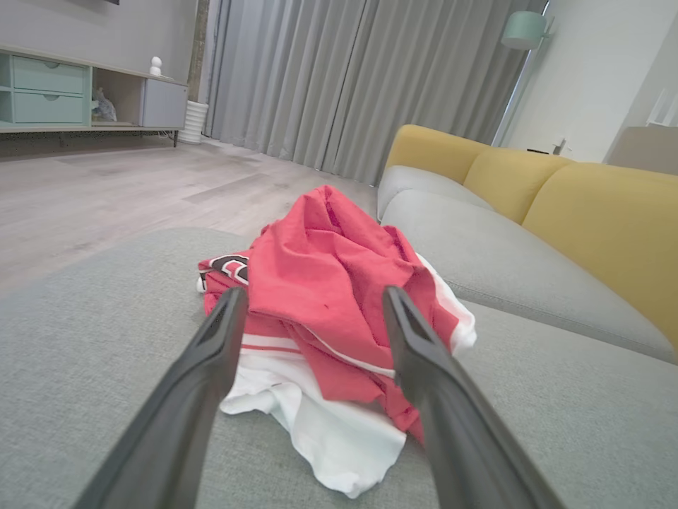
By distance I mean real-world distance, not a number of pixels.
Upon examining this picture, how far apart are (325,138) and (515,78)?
1.847 meters

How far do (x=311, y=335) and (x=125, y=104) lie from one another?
266.9 centimetres

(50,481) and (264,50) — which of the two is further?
(264,50)

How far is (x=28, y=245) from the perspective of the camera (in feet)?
3.061

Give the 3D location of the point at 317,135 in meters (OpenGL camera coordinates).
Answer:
(-0.227, 1.231, -3.625)

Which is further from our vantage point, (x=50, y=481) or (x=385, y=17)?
(x=385, y=17)

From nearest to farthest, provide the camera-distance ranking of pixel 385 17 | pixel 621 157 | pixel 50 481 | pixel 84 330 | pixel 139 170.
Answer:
1. pixel 50 481
2. pixel 84 330
3. pixel 621 157
4. pixel 139 170
5. pixel 385 17

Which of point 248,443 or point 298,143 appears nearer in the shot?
point 248,443

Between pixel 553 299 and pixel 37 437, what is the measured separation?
0.793 metres

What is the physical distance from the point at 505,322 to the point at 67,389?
46.0cm

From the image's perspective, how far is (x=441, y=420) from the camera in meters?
0.067

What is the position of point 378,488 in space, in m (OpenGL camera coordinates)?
(0.023, -0.135, -0.193)

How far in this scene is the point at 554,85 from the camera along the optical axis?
2533mm

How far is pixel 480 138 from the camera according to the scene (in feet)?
11.507

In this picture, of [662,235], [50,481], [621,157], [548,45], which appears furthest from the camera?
[548,45]

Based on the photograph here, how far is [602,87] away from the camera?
76.15 inches

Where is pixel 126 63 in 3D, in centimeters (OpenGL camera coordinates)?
(-152.3, 137.6, -238.4)

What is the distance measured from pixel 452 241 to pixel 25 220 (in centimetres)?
133.8

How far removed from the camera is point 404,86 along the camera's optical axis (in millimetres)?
3427

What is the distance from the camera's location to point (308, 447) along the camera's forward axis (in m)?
0.192

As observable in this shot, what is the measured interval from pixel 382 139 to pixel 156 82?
2128 mm

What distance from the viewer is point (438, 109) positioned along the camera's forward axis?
3.459m

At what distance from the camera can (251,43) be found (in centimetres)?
341.2
